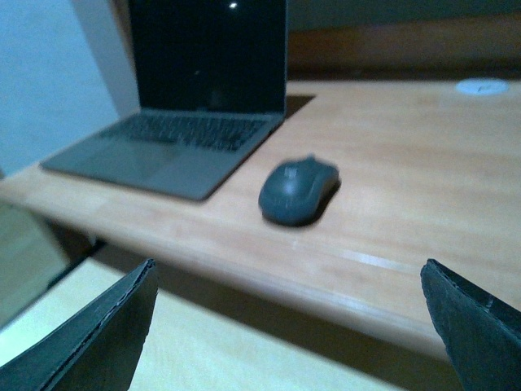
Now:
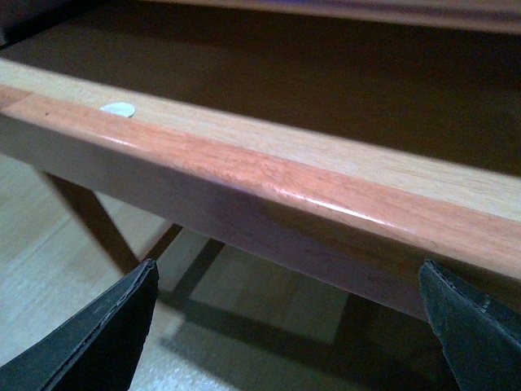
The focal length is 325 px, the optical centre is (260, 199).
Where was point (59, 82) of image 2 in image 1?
hidden
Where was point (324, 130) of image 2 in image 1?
[297, 345]
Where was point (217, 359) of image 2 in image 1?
out of view
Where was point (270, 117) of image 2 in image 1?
[265, 331]
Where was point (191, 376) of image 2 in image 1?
out of view
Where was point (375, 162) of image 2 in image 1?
[324, 375]
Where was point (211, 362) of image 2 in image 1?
out of view
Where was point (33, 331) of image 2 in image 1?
out of view
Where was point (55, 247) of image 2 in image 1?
hidden
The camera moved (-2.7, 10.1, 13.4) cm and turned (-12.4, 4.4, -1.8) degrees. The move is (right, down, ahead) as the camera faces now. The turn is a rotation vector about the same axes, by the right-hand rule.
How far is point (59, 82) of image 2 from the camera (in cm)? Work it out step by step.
Same point in image 1: hidden, so can't triangulate
Estimated depth: about 23.3 cm
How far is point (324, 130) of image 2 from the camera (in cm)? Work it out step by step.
Same point in image 1: (297, 345)
Lens distortion: small
Corrected for the turn = (297, 345) rotated by (12.4, -4.4, 1.8) degrees = (267, 267)
Parallax in y = 267 - 130 = 137 px
Pixels from centre = 267 - 199 = 68 px
Depth = (focal length * move down - pixels from centre * move ahead) / parallax = (325 * 10.1 - 68 * 13.4) / 137 = (3282.5 - 911.2) / 137 = 2371.3 / 137 = 17.3 cm
